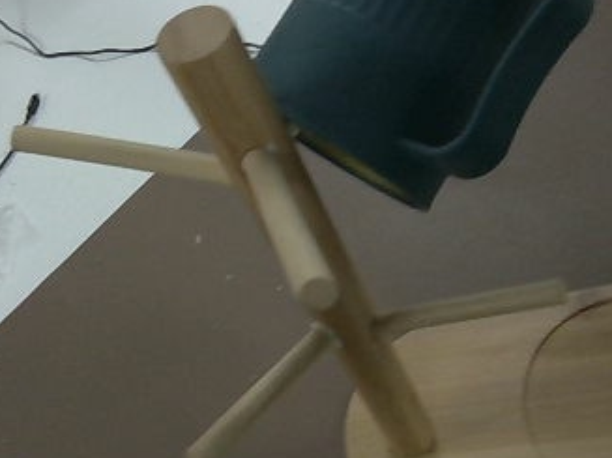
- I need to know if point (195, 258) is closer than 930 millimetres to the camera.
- yes
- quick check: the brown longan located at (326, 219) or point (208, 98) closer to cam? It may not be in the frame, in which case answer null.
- null
